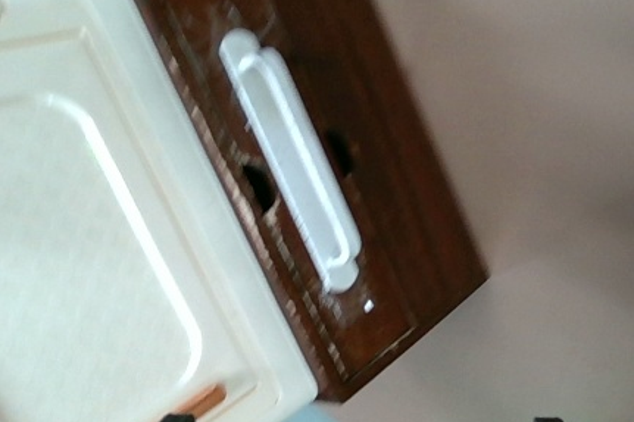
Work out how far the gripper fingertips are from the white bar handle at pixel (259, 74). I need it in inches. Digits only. 12.3
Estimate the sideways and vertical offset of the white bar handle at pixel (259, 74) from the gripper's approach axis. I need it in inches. left: 3.6 and up: 4.4
